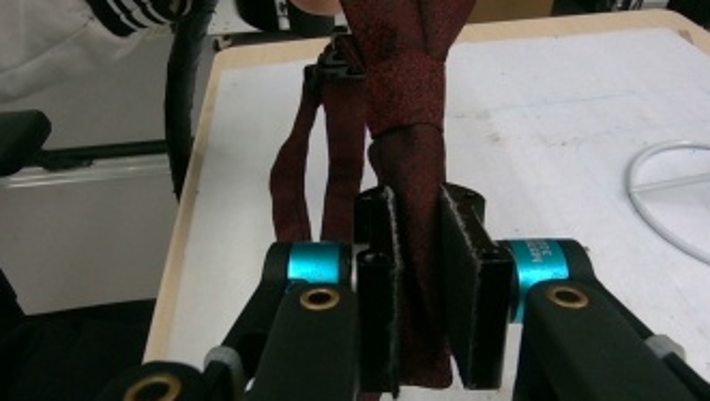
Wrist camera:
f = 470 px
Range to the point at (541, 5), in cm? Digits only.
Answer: 180.0
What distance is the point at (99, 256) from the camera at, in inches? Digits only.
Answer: 46.6
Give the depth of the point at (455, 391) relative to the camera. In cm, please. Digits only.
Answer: 23.3
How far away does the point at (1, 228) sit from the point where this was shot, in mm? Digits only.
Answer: 1282
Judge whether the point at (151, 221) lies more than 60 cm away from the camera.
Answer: Yes.
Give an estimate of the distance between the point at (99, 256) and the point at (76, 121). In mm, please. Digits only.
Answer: 746
